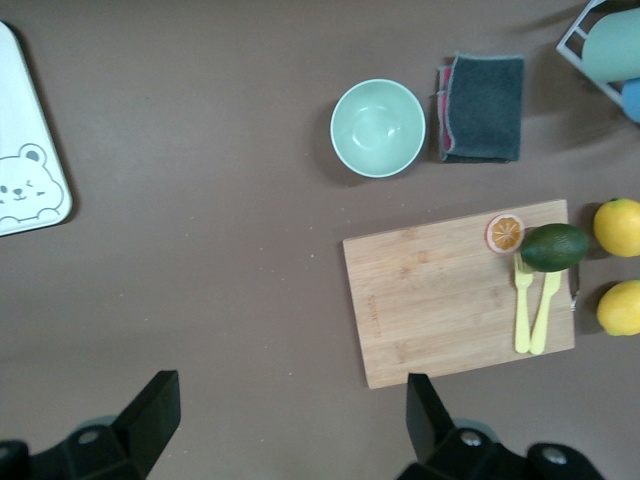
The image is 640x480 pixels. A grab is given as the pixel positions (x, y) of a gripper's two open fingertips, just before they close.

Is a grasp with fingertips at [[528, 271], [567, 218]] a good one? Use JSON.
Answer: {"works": true}

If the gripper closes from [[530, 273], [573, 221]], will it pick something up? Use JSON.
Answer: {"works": true}

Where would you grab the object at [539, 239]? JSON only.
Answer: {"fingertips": [[536, 276], [563, 215]]}

